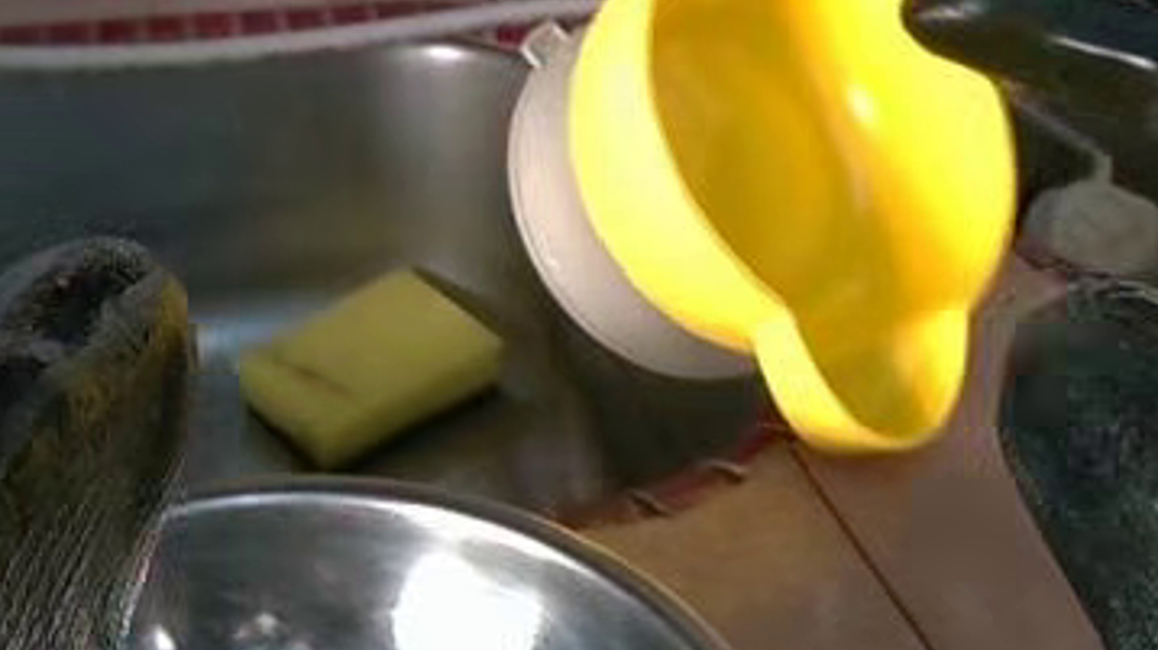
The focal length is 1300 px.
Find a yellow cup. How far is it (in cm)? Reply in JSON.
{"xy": [797, 179], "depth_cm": 32.6}
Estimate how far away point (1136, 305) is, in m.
0.091
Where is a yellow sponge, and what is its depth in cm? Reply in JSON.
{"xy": [386, 357], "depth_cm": 53.9}
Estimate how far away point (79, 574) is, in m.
0.079
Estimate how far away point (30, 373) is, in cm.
7.4
